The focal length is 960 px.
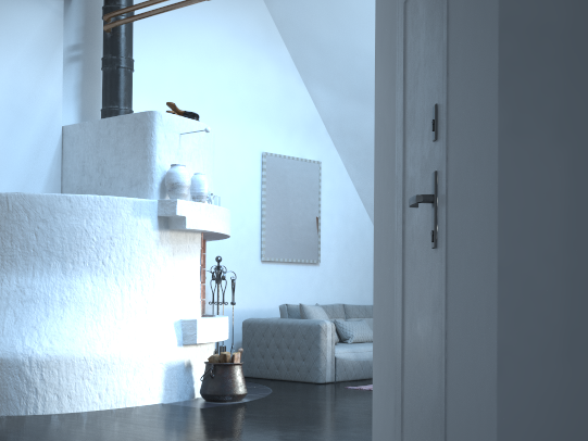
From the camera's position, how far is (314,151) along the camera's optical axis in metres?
11.3

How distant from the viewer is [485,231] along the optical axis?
82.7 inches

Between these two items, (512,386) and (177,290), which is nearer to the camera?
(512,386)

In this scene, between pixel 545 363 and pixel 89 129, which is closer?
pixel 545 363

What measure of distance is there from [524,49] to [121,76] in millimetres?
6954

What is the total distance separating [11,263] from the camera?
7108 millimetres

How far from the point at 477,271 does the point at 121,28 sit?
6964 mm

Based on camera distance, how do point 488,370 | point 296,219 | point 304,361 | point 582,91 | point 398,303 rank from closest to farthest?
1. point 582,91
2. point 488,370
3. point 398,303
4. point 304,361
5. point 296,219

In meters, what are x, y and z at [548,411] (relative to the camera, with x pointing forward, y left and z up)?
(1.89, -0.50, -0.38)

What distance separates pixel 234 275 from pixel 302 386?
172 cm

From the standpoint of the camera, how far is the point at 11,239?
7.13 m

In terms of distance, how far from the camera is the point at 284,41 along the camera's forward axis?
10928mm

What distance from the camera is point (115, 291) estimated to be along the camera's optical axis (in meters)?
7.29

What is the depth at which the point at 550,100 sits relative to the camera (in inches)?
76.1

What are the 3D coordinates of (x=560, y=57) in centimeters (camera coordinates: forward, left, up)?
(192, -53, 32)

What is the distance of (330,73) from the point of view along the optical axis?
10.8 m

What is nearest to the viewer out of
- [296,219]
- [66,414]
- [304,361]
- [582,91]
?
[582,91]

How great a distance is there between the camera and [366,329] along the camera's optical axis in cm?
1041

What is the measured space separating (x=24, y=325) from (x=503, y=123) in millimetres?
5462

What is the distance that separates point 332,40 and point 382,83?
667cm

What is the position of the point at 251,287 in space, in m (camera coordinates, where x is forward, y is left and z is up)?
(10.36, 0.46, -0.72)

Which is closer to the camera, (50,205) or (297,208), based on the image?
(50,205)

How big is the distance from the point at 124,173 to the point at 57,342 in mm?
1647
